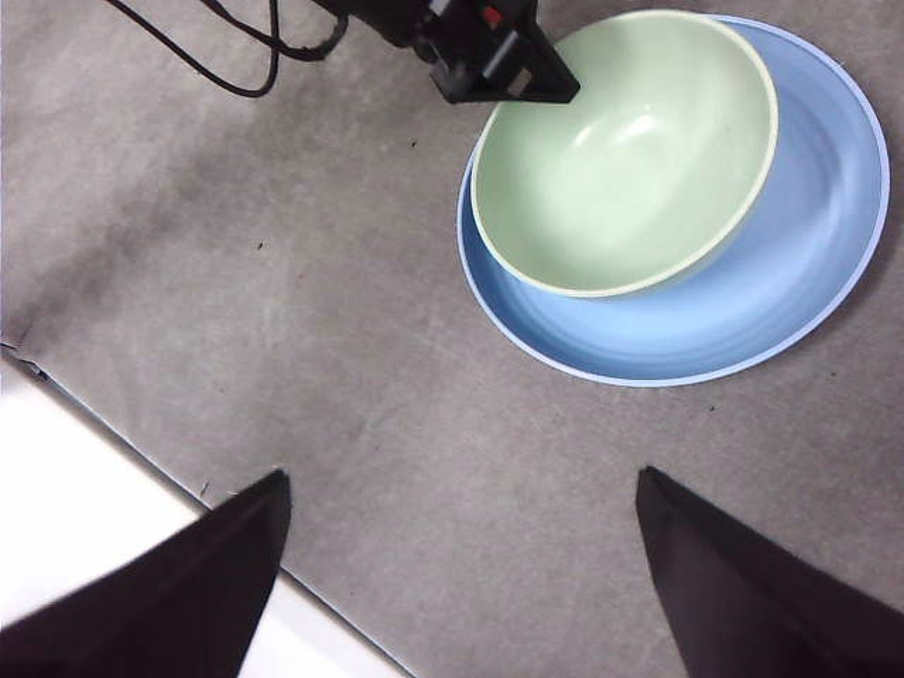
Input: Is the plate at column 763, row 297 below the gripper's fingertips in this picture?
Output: No.
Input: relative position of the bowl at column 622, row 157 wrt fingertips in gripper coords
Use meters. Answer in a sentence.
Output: It's 0.086 m right, 0.038 m up and 0.254 m forward.
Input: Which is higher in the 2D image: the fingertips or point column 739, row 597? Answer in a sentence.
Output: In the 2D image, the fingertips appear higher than point column 739, row 597.
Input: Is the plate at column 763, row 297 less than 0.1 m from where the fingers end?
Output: no
